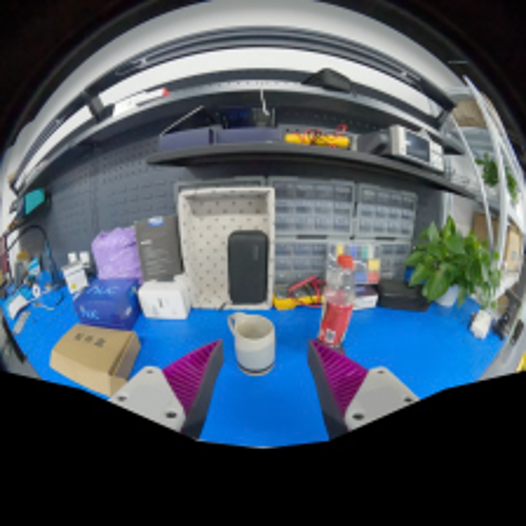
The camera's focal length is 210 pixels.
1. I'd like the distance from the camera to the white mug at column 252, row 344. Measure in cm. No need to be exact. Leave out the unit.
34
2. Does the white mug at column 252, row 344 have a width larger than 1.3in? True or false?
true
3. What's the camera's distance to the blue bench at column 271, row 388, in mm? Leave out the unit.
342
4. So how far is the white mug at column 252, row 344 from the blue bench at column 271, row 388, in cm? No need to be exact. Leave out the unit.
11
